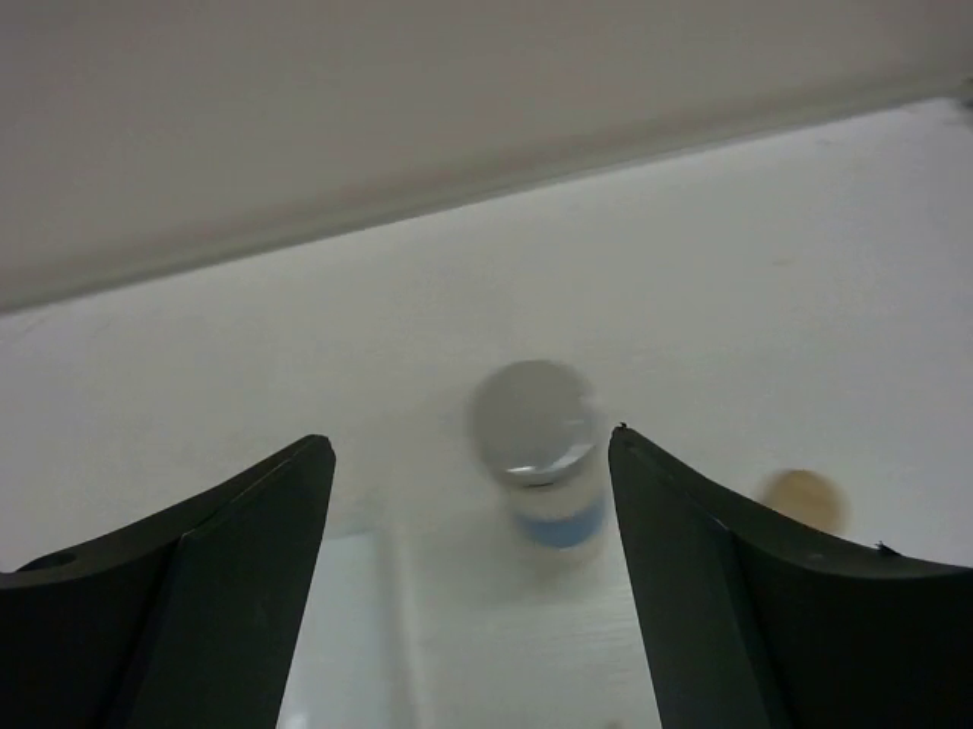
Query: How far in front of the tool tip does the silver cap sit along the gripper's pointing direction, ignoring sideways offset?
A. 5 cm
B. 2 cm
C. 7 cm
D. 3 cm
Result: C. 7 cm
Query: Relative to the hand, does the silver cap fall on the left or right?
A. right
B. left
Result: A. right
